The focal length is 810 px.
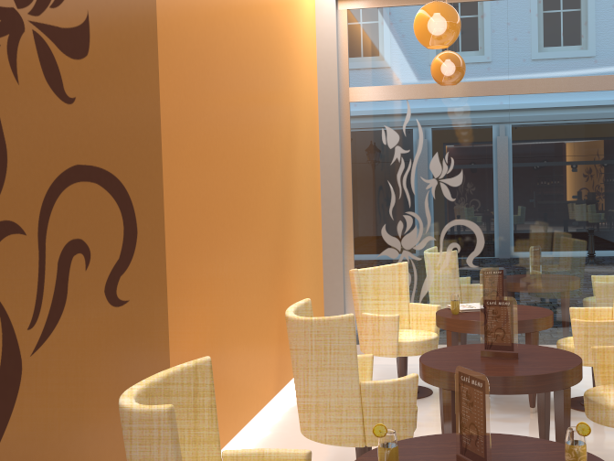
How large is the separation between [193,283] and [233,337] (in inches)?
31.4

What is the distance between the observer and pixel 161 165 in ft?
13.2

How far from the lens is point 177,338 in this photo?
4.19m

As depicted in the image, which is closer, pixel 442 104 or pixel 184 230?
pixel 184 230

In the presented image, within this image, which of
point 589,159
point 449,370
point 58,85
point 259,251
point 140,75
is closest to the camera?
point 58,85

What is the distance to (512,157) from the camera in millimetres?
7652

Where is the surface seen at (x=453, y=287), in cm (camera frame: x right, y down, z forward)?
(143, 56, 783)

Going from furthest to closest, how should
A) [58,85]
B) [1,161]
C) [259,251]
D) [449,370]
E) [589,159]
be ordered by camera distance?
[589,159] > [259,251] > [449,370] > [58,85] > [1,161]

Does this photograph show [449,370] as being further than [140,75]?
Yes

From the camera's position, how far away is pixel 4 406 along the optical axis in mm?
2698

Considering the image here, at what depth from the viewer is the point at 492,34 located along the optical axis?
7.64 meters

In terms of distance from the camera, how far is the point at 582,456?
2495 mm

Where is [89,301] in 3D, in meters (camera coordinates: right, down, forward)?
(-0.86, 0.28, 3.28)

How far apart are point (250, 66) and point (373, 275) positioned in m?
2.06

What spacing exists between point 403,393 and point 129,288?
4.65 feet

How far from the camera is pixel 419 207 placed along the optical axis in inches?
309

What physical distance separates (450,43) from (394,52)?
2878 millimetres

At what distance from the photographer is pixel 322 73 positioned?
791 centimetres

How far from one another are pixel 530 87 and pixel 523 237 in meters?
1.43

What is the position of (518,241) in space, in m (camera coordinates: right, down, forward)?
(2.03, 0.11, 7.68)

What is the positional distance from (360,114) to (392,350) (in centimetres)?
275

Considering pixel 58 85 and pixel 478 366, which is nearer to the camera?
pixel 58 85

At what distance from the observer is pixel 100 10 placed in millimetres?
3424
